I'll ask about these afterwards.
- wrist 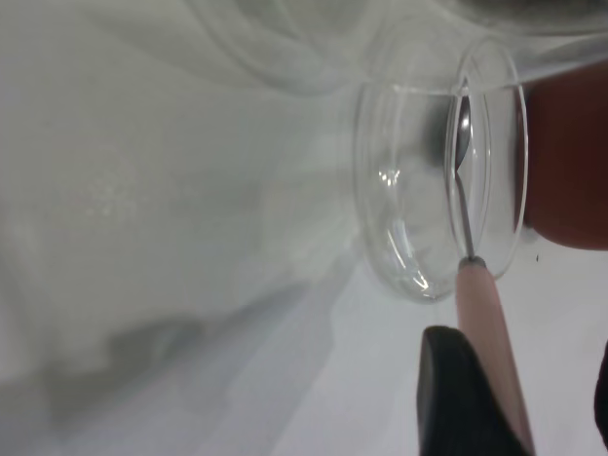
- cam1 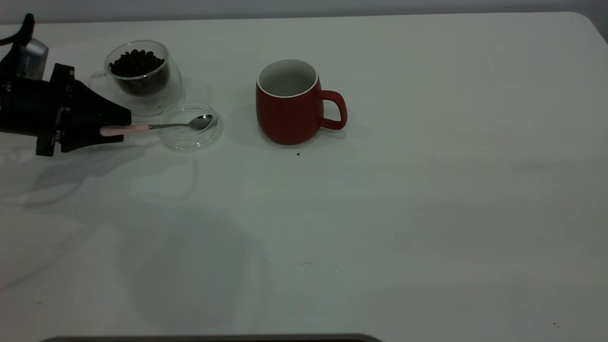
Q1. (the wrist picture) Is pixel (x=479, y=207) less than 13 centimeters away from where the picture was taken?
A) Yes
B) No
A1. B

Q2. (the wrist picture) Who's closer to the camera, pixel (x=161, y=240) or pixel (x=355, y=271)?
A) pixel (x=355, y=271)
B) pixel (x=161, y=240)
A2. B

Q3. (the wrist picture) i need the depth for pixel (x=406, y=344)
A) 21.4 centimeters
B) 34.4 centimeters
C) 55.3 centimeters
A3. A

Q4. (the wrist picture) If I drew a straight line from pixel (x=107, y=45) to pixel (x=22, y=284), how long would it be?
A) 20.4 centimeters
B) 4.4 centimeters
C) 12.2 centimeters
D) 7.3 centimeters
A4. B

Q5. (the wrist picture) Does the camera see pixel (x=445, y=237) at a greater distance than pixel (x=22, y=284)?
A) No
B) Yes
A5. B

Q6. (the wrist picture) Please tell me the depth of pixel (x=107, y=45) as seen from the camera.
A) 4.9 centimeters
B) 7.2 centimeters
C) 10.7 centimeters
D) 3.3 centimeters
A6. C

